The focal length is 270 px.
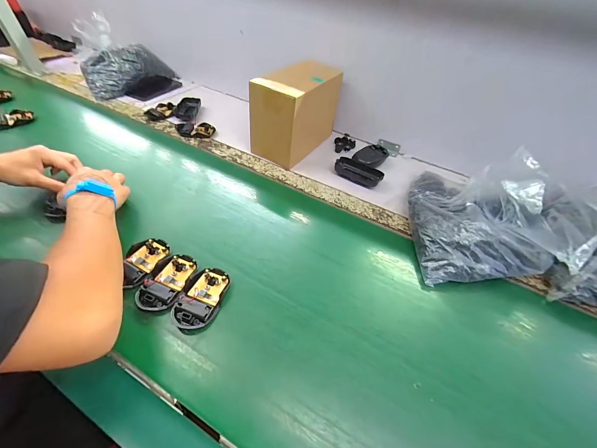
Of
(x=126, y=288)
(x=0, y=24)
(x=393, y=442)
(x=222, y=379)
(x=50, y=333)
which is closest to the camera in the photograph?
(x=50, y=333)

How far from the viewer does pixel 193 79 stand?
4.491 ft

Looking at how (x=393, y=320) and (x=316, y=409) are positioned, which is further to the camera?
(x=393, y=320)

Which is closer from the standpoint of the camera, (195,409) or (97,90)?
(195,409)

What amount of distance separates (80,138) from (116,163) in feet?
0.542

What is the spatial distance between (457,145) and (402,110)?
0.797 ft

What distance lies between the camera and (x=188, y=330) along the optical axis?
14.43 inches

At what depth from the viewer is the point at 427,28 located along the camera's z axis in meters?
0.786

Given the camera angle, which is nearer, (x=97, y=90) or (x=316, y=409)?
(x=316, y=409)

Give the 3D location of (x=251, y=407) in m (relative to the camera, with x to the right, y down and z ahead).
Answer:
(-0.055, 0.215, 0.315)

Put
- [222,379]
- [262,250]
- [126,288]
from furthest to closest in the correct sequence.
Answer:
[262,250]
[126,288]
[222,379]

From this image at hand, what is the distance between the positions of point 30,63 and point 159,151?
26.08 inches

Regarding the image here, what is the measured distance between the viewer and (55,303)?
0.745 feet

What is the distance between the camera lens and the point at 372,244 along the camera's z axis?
495 millimetres

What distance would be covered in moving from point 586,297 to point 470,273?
0.594 ft

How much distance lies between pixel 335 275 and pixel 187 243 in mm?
256

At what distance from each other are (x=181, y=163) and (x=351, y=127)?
2.327 ft

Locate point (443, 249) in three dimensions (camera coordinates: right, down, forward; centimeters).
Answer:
(24.2, 4.2, 44.7)

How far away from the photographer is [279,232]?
0.498 metres

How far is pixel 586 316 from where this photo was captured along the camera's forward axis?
42.8cm

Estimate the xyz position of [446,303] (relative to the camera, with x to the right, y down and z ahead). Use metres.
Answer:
(0.237, 0.127, 0.430)

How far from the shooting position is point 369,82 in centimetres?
103.2

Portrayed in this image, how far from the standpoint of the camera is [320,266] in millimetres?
455
